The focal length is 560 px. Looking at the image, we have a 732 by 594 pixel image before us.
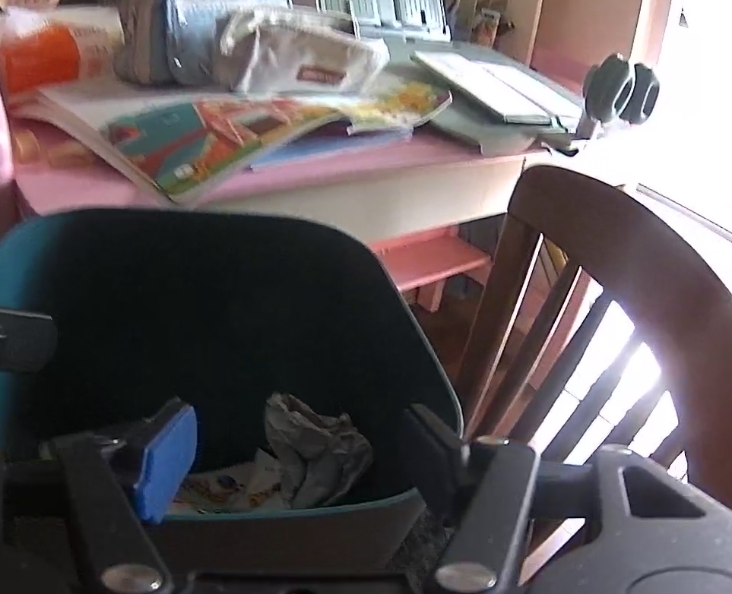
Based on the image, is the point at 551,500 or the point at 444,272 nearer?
the point at 551,500

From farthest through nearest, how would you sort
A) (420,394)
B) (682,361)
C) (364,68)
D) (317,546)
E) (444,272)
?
(444,272), (364,68), (682,361), (420,394), (317,546)

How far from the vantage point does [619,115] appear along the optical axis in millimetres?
615

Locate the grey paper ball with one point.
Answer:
(315, 453)

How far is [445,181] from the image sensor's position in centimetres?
58.4

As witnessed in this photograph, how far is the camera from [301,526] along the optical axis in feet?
0.596

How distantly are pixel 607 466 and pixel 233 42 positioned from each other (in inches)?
19.32

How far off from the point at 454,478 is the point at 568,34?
132.6cm

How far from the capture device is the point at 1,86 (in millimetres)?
448

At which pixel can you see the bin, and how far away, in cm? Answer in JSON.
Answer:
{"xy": [200, 298], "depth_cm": 36.8}

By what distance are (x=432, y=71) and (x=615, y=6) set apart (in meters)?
0.737

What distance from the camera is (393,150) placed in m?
0.532

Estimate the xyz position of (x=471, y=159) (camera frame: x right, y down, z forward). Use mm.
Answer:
(114, -145, 585)

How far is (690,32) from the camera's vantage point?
1.963m

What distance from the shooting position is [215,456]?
438mm

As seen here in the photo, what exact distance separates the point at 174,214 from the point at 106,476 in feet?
0.930

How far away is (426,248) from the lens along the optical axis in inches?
58.69

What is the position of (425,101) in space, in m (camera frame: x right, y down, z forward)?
(0.069, -0.217, 0.605)

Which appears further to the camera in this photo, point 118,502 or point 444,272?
point 444,272
